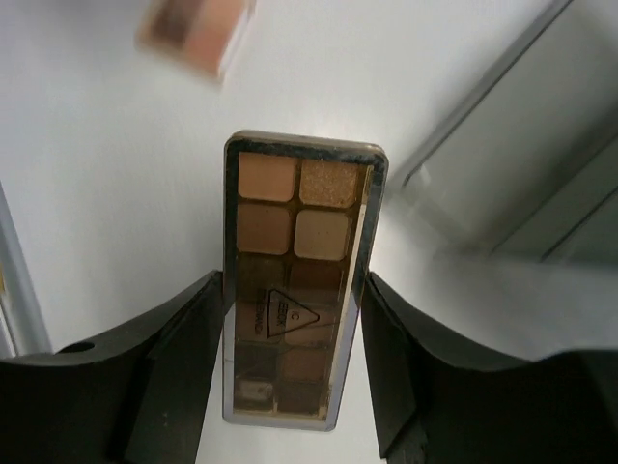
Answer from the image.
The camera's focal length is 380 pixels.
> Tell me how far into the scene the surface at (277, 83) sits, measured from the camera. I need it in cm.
29.7 centimeters
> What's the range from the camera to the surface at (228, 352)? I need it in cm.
14.5 centimeters
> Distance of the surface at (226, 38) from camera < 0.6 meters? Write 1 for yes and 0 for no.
1
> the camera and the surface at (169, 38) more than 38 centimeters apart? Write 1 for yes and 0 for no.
0
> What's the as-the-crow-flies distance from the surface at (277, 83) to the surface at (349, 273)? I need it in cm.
21.6 centimeters
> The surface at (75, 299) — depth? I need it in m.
0.278 meters
